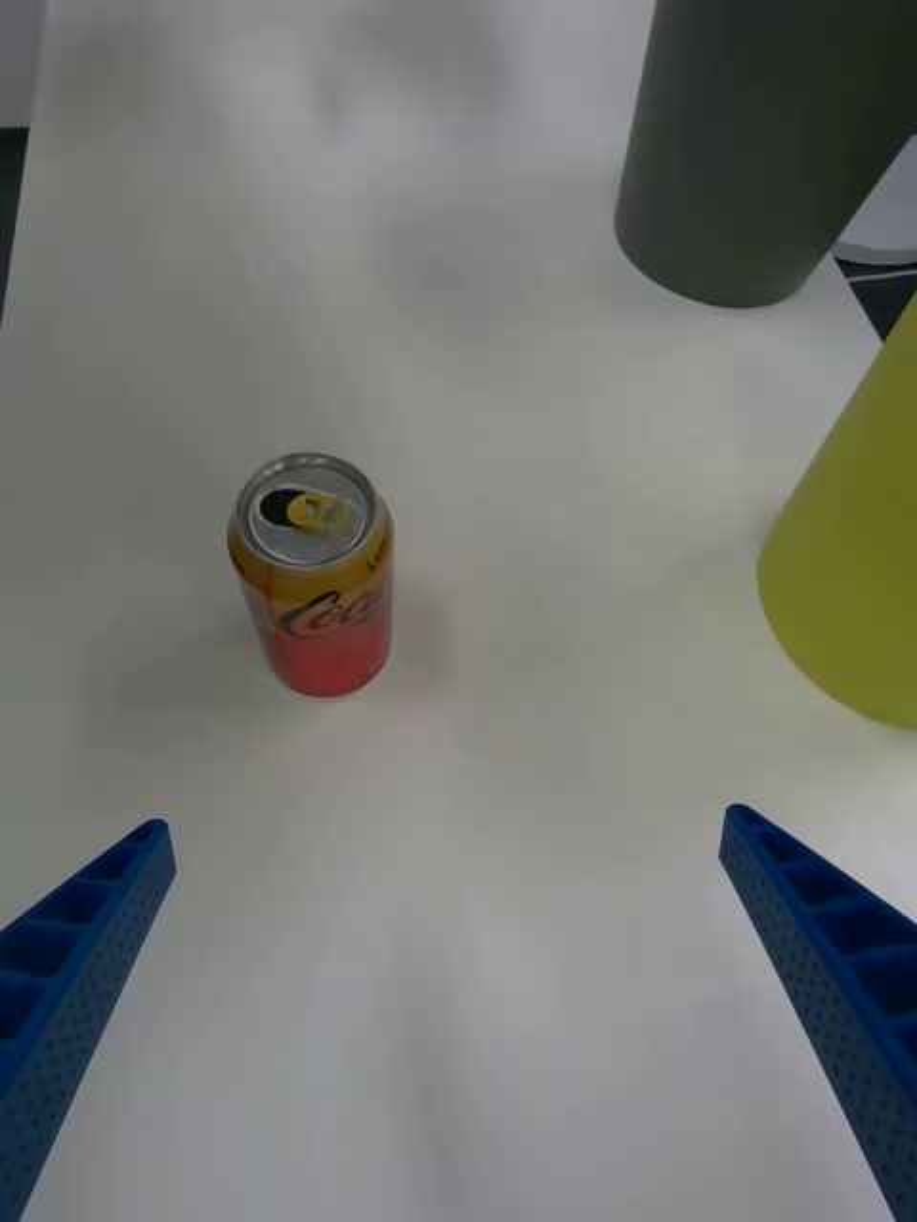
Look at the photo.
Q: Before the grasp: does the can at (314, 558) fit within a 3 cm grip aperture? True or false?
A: false
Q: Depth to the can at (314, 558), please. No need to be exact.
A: 28 cm
